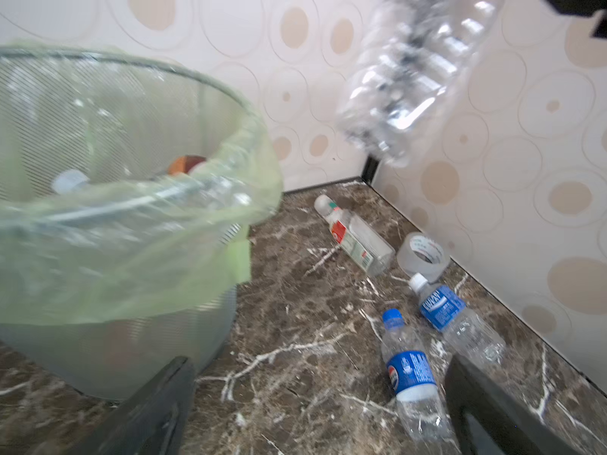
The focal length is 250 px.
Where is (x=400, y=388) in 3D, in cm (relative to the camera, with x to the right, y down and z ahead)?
(12.7, 19.6, 32.4)

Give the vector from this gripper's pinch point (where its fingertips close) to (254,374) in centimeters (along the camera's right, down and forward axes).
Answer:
(-7.0, 13.4, 25.4)

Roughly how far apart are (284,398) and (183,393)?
0.945 feet

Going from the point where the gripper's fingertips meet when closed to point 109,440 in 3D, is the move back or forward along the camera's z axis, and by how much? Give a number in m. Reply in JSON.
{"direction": "back", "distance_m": 0.032}

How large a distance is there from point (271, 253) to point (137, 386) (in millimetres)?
272

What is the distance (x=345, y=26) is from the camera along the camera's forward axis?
0.507 meters

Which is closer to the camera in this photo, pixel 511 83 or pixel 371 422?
pixel 371 422

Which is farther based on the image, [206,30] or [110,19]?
[206,30]

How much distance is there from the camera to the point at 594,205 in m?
0.411

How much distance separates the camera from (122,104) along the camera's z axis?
0.304 m

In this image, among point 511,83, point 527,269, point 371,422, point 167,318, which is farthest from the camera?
point 527,269

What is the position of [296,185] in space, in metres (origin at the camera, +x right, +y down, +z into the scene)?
(-0.018, -0.109, 0.706)

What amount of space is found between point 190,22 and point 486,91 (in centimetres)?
56.3

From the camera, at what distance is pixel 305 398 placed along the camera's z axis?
0.336 metres

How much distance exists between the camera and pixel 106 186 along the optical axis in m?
0.128

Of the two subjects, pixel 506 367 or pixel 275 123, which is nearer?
pixel 506 367

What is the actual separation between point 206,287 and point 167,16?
0.377 m

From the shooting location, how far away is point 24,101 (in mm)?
259

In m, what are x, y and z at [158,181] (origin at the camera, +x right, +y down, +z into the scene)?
(-0.076, -0.023, 0.139)

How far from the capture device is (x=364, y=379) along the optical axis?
0.363m

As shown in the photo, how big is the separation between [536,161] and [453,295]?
0.999ft

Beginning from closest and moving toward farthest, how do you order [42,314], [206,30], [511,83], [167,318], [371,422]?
[42,314] < [167,318] < [371,422] < [206,30] < [511,83]

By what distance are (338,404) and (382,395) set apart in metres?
0.066

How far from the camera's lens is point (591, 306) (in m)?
0.442

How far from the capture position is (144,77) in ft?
0.973

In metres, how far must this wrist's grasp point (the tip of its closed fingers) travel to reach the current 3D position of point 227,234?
0.086

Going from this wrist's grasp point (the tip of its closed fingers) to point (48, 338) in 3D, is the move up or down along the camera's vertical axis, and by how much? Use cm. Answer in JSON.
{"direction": "down", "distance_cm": 2.4}
